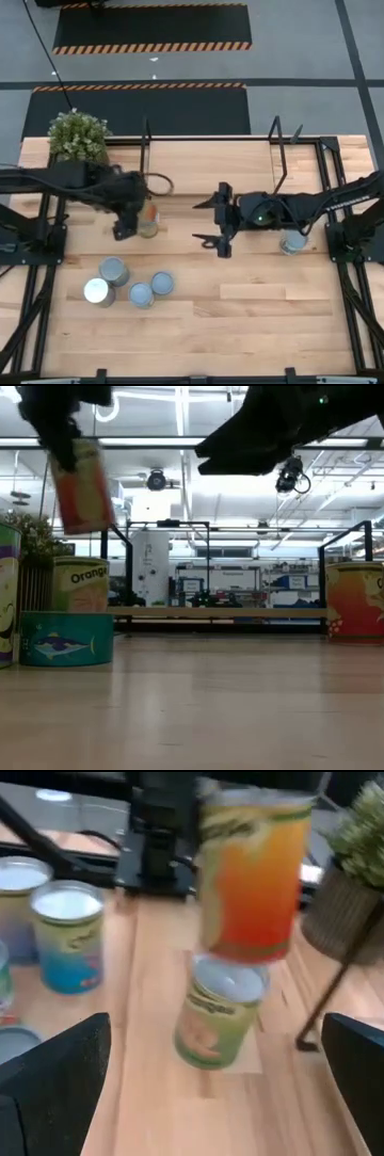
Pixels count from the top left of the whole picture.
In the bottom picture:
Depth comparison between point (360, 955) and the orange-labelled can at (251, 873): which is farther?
I'd go with point (360, 955).
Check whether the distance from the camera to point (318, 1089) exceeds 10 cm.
yes
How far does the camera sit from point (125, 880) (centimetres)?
That's 52.0 cm.
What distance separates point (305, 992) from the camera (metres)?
The camera is 0.436 m from point (305, 992).
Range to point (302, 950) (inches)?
19.8 in.
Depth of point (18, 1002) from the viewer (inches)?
That's 13.8 in.
